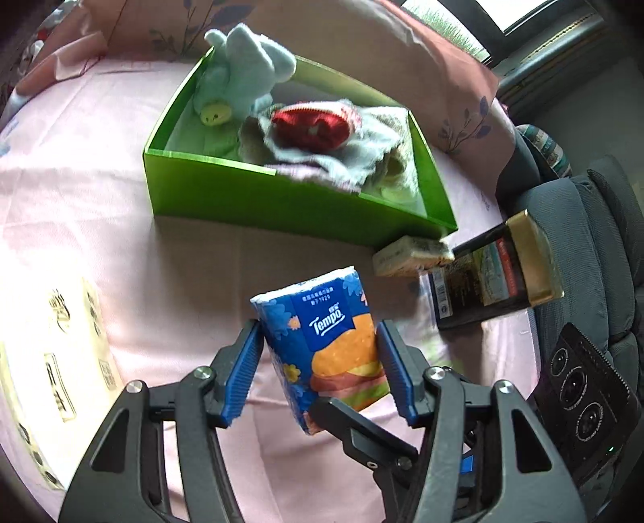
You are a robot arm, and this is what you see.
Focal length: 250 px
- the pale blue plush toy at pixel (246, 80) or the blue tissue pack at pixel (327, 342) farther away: the pale blue plush toy
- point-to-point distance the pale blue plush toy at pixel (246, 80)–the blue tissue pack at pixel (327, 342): 206 millimeters
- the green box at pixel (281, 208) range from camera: 172 millimeters
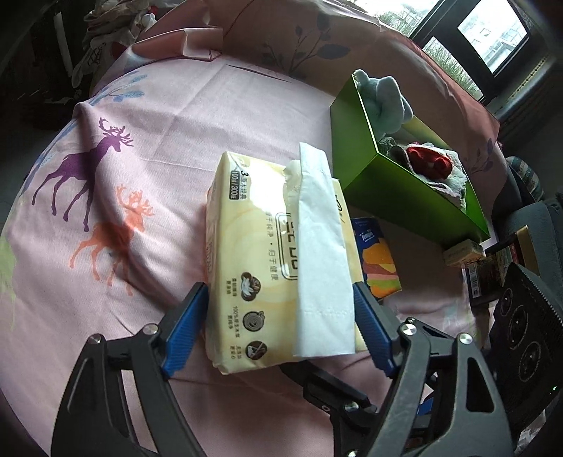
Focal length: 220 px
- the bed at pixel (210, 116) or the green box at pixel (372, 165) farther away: the bed
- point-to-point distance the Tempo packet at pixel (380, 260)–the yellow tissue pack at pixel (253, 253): 117 millimeters
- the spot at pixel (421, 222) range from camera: 221 millimeters
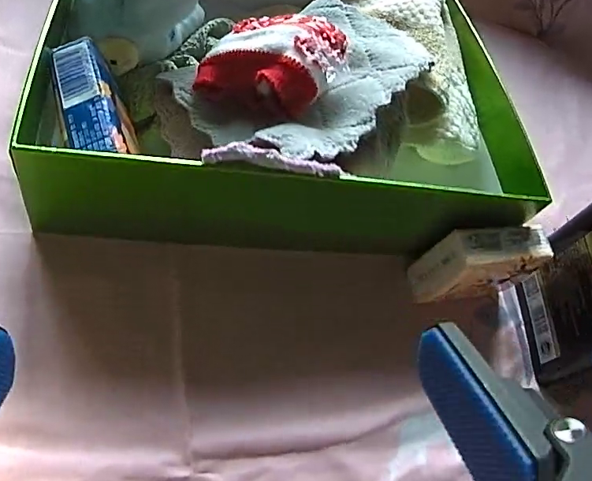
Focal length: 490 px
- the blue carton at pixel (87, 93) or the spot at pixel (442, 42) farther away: the spot at pixel (442, 42)
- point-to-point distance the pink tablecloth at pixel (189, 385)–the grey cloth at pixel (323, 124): 133 millimeters
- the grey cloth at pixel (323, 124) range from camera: 218 millimeters
